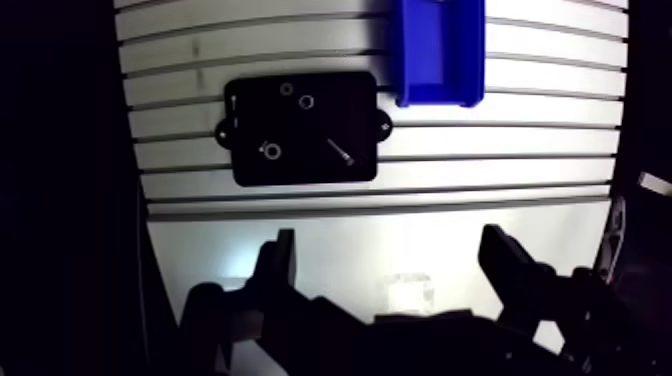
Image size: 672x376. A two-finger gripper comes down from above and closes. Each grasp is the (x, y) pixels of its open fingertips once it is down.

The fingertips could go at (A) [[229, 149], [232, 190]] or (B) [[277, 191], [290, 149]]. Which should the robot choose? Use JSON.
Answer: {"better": "B", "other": "finger_hits_object"}

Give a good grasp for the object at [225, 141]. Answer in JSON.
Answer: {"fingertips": [[302, 145], [305, 187]]}

